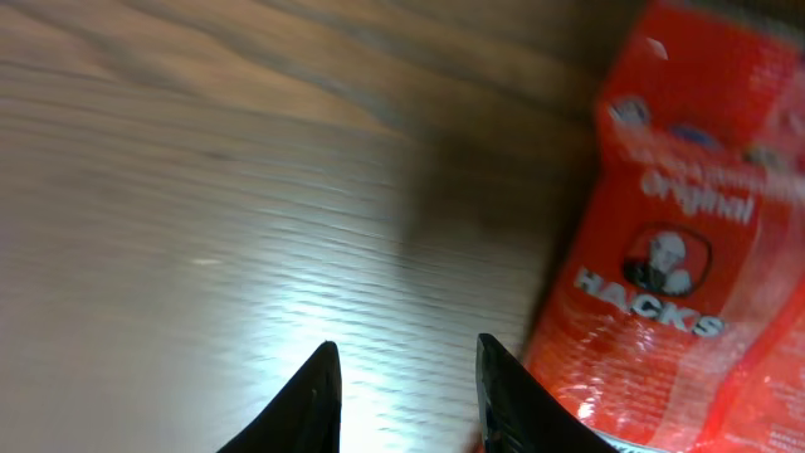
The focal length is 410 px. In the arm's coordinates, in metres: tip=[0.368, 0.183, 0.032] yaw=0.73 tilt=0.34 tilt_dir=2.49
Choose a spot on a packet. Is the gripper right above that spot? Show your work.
Packet: pixel (667, 356)
Going straight down, the gripper lands at: (407, 318)
Offset right in the image ≈ 0.065 m
Offset up in the image ≈ 0.004 m
Image right, in the arm's axes = (cos(yaw), sin(yaw)) = (cos(0.73), sin(0.73)) = (0.745, 0.667)
Image up, in the arm's axes = (-sin(yaw), cos(yaw)) = (-0.667, 0.745)
Move = offset right * image right + offset up * image up = 0.065 * (0.745, 0.667) + 0.004 * (-0.667, 0.745) = (0.046, 0.046) m
New position = tip + move = (0.368, 0.183) + (0.046, 0.046) = (0.414, 0.229) m
Length of the move = sqrt(0.046^2 + 0.046^2) = 0.065 m
Lined up (within 0.02 m)? 0.065 >= 0.02, so no
